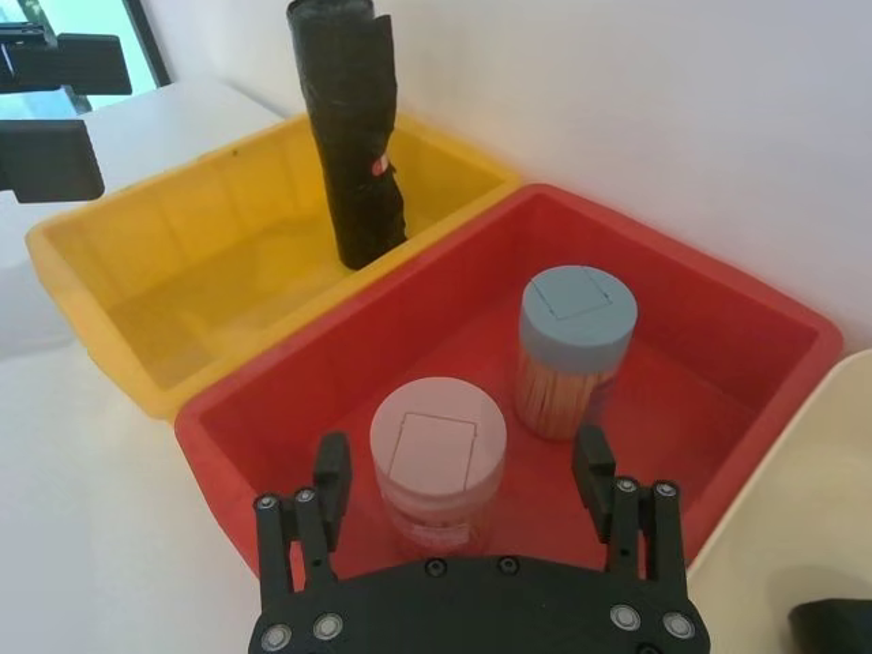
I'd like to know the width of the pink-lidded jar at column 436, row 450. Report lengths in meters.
around 0.05 m

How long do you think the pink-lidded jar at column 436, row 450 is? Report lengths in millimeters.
around 67 mm

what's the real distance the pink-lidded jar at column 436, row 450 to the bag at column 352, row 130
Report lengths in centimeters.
around 19 cm

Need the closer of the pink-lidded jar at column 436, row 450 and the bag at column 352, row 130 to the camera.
the pink-lidded jar

